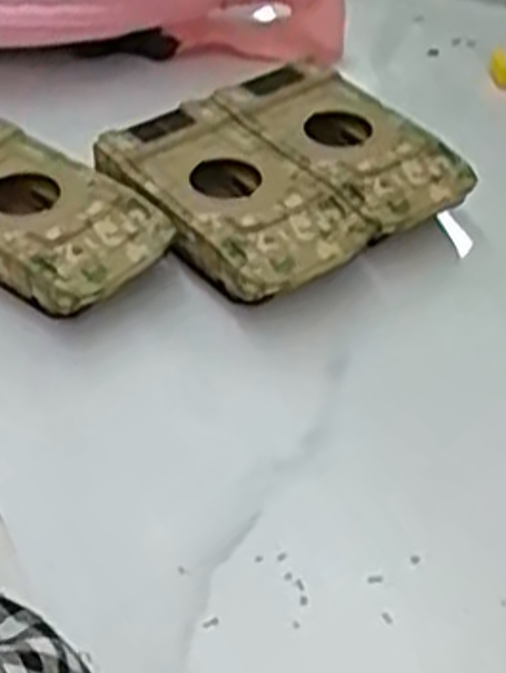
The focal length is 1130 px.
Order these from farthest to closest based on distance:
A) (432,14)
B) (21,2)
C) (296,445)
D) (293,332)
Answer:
(432,14) → (21,2) → (293,332) → (296,445)

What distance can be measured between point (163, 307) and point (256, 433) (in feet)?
0.21

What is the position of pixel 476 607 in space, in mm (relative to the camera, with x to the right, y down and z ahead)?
(58, 71, 290)

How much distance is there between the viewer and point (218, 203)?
0.38 m

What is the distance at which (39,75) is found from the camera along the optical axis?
1.559 ft

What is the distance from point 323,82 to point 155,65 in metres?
0.09

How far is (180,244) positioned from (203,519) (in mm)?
104

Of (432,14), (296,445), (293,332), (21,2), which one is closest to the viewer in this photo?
(296,445)

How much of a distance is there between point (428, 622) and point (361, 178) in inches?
6.45

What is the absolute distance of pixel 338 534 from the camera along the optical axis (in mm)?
305

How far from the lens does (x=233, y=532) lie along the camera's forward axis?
30.5 cm

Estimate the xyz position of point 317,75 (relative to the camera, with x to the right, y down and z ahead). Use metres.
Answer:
(0.024, -0.097, 0.435)

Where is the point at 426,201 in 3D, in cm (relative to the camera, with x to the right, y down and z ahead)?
(5.8, -4.5, 38.7)

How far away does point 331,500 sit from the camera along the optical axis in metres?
0.31

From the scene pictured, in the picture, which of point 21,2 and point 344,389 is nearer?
point 344,389

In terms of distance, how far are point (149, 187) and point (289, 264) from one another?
0.06 m

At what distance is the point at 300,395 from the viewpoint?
345mm

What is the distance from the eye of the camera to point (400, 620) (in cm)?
28.6

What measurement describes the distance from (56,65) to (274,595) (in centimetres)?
27.2

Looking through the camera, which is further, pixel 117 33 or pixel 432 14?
pixel 432 14

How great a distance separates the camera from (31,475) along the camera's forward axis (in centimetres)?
31.8

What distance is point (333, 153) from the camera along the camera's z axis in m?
0.40
